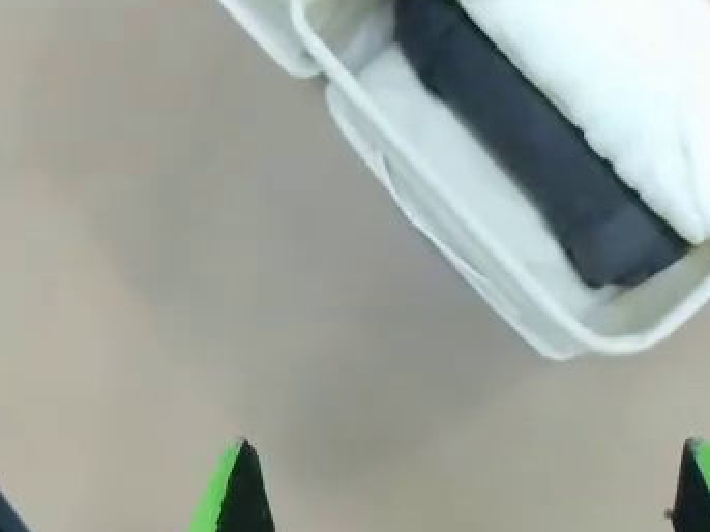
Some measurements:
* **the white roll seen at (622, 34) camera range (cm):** 29.7
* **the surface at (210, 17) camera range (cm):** 45.9
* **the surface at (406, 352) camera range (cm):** 43.0
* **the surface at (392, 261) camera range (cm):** 43.5
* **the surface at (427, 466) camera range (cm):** 42.3
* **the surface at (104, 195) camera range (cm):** 45.6
